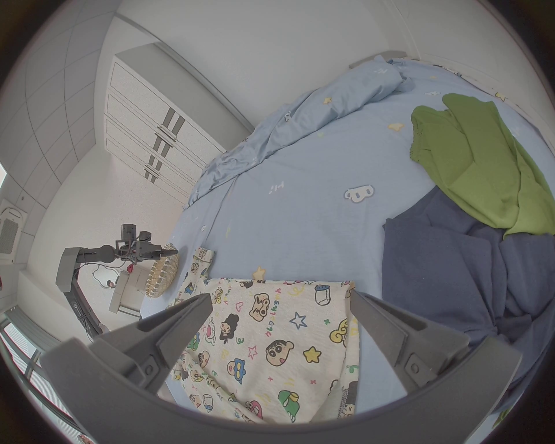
How much is the distance from the surface at (x=308, y=130) to the surface at (x=412, y=185)?
(A) 0.792m
(B) 0.402m

(B)

Relative to the camera, is the surface at (x=159, y=232) farther off than the surface at (x=187, y=293)?
(A) No
(B) Yes

(B)

I wonder if the surface at (x=412, y=185) is further away from the camera than the surface at (x=308, y=130).
(A) No
(B) Yes

(A)

how far away is the surface at (x=149, y=177) from the camera in this shot
(A) 0.956m
(B) 1.772m
(C) 0.516m
(D) 0.278m

(B)

I'd like the distance from the camera to the surface at (x=156, y=219).
(A) 1.005m
(B) 2.119m

(B)

is the surface at (x=400, y=180) further away than 0.36m from cam
(A) Yes
(B) No

(B)

